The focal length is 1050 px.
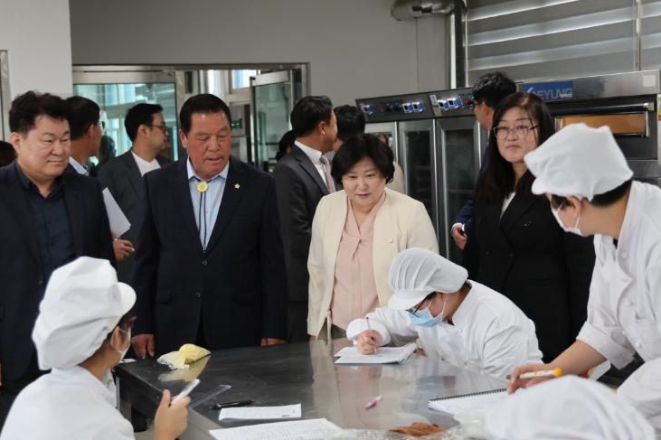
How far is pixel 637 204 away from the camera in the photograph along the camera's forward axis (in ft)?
7.82

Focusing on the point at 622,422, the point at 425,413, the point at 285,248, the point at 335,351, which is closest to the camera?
the point at 622,422

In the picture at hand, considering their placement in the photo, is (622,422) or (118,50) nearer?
(622,422)

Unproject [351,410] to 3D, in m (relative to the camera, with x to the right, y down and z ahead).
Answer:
(0.05, 0.49, 2.66)

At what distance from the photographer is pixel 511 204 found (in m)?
3.69

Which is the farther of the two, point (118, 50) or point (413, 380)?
point (118, 50)

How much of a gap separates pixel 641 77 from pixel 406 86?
3.36 meters

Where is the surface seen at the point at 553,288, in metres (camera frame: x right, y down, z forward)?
(0.77, 0.24, 3.61)

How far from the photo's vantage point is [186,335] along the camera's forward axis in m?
3.78

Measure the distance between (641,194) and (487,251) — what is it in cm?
141

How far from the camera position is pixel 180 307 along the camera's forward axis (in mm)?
3793

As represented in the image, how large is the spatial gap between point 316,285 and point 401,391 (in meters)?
1.16

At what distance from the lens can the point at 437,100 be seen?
6.66 metres

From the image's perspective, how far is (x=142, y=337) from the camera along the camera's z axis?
380cm

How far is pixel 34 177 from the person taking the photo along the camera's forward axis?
3.44 m

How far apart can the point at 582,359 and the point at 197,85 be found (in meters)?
5.95

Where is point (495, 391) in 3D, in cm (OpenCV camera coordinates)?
(44, 46, 277)

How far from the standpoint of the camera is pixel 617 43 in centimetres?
676

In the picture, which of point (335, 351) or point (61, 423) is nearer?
point (61, 423)

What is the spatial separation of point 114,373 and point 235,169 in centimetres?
92

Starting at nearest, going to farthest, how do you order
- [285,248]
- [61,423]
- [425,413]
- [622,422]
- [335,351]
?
1. [622,422]
2. [61,423]
3. [425,413]
4. [335,351]
5. [285,248]

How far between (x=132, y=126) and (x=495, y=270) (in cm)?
235

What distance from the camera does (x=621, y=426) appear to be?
136 cm
